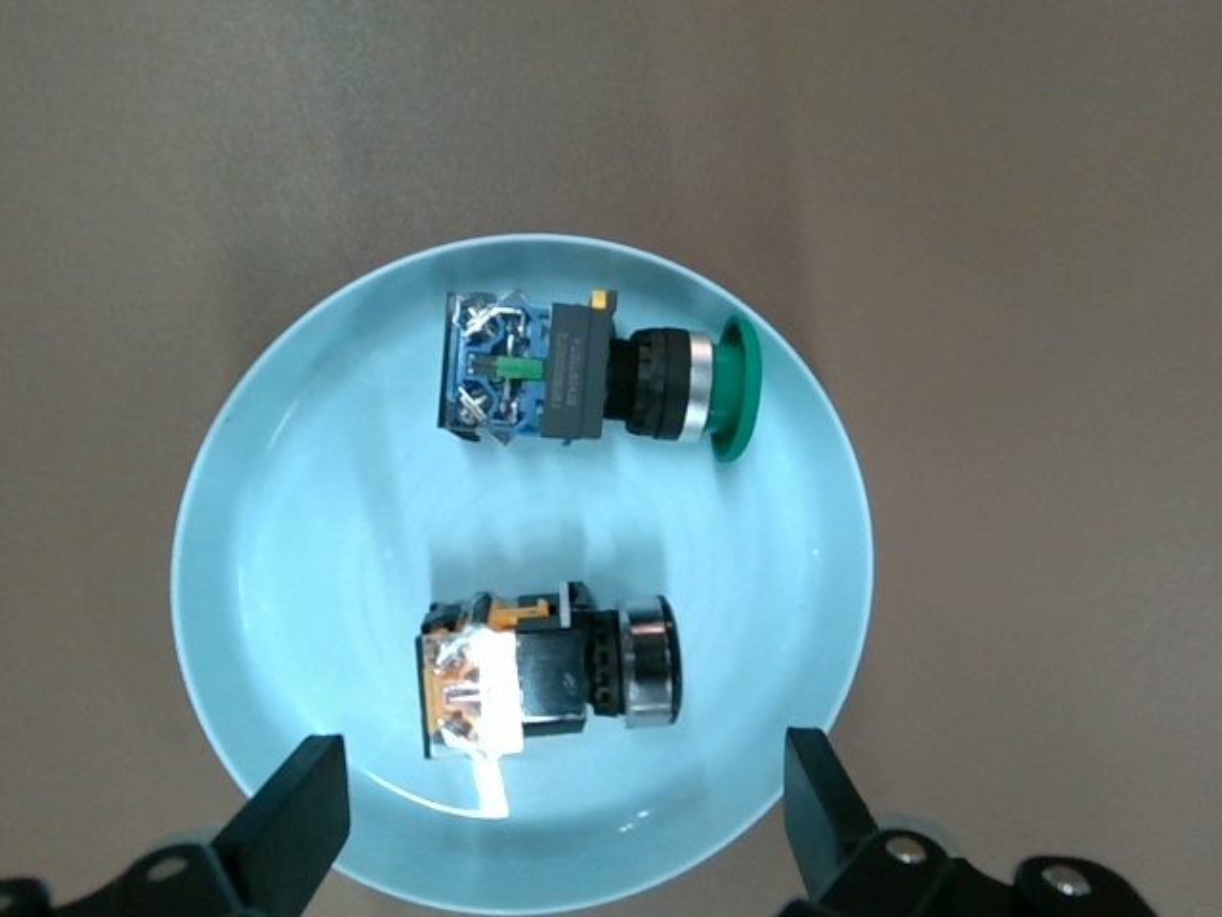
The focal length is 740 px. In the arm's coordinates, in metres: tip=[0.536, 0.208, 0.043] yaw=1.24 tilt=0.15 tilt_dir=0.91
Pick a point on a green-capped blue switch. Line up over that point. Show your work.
Green-capped blue switch: pixel (592, 369)
Where the gripper would land: (562, 696)
Gap right in the image ~ 0.009 m
Gap up in the image ~ 0.084 m
Image right, in the arm's axes = (cos(yaw), sin(yaw)) = (cos(1.24), sin(1.24)) = (0.325, 0.946)
Image up, in the arm's axes = (-sin(yaw), cos(yaw)) = (-0.946, 0.325)
Move = gap right * image right + gap up * image up = 0.009 * (0.325, 0.946) + 0.084 * (-0.946, 0.325) = (-0.077, 0.036) m
New position = tip + move = (0.536, 0.208) + (-0.077, 0.036) = (0.459, 0.244) m
Length of the move = sqrt((-0.077)**2 + 0.036**2) = 0.085 m
Already lined up (within 0.02 m)? 0.085 >= 0.02, so no
